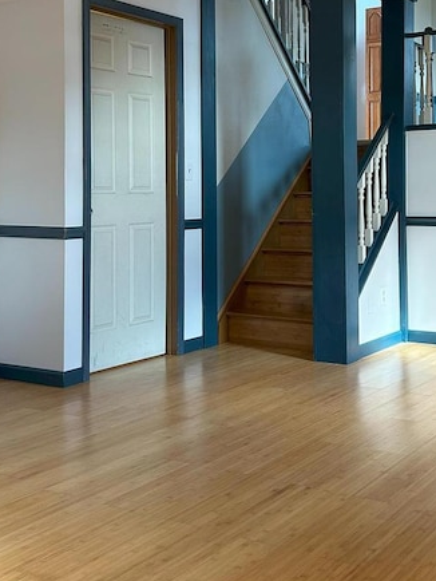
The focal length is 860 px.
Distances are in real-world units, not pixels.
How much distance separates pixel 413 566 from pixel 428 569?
0.15ft

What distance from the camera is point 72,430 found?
4.42 metres

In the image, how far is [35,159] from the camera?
5.34 meters

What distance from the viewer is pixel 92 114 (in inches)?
220

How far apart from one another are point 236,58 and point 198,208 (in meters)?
1.33

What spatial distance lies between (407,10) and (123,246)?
2849mm

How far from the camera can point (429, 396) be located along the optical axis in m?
4.88

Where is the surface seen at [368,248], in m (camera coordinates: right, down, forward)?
(1.07, -0.30, 6.12)

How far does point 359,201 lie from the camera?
19.4 ft

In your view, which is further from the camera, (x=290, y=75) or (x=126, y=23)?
(x=290, y=75)

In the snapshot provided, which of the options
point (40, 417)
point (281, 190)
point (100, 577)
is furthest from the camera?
point (281, 190)

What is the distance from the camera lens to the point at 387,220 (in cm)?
636

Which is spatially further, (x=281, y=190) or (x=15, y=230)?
(x=281, y=190)

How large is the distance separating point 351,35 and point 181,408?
2684 millimetres

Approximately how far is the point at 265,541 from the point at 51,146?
3.05m

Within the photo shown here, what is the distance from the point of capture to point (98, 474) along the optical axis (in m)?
3.74

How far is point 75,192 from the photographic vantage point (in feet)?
17.4

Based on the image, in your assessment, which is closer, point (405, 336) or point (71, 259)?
point (71, 259)

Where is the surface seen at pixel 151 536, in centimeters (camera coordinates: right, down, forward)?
(-22, 82, 308)

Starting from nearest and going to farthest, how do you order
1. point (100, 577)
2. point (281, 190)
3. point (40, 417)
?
point (100, 577), point (40, 417), point (281, 190)

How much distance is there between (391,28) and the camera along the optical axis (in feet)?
21.1

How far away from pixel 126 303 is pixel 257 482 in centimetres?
258

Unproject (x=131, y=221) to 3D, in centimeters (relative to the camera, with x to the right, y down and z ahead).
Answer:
(-58, -47, 592)
